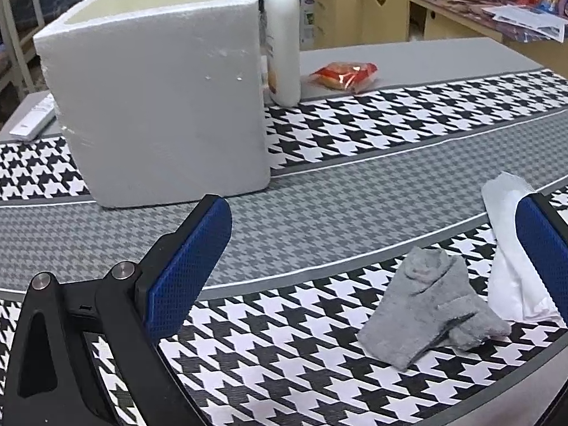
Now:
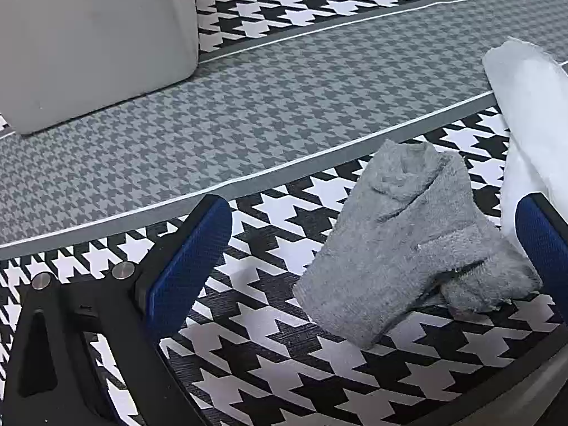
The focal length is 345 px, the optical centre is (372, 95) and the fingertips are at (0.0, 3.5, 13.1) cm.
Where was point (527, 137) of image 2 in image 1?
[509, 244]
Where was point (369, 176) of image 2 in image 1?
[404, 269]
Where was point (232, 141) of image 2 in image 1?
[305, 241]
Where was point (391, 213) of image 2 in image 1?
[420, 290]
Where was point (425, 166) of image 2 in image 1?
[440, 263]
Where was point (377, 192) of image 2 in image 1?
[410, 278]
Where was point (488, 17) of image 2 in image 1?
[489, 151]
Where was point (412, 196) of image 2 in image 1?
[433, 280]
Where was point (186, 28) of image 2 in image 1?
[268, 154]
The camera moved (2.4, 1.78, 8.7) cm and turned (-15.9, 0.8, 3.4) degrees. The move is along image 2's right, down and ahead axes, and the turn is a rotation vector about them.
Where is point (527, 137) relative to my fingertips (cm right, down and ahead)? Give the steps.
In image 1: (509, 244)
Lens distortion: too large to triangulate
Depth by eye ≈ 15.9 cm
Right of the camera ≈ 7.7 cm
Down from the camera ≈ 2.1 cm
Offset = (right, down, depth) - fingertips = (7.7, 2.1, 15.9) - (0.0, 3.5, 13.1) = (7.7, -1.4, 2.8) cm
Between the fingers? no
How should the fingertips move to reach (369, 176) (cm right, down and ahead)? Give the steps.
In image 1: (404, 269)
Lens distortion: too large to triangulate
Depth by eye ≈ 14.4 cm
Right of the camera = (x - centre x) * depth / focal length = (369 - 372) * 14.4 / 345 = -0.1 cm
Down from the camera = (y - centre y) * depth / focal length = (176 - 95) * 14.4 / 345 = 3.4 cm
Offset = (right, down, depth) - fingertips = (-0.1, 3.4, 14.4) - (0.0, 3.5, 13.1) = (-0.1, -0.1, 1.3) cm
Between the fingers? maybe
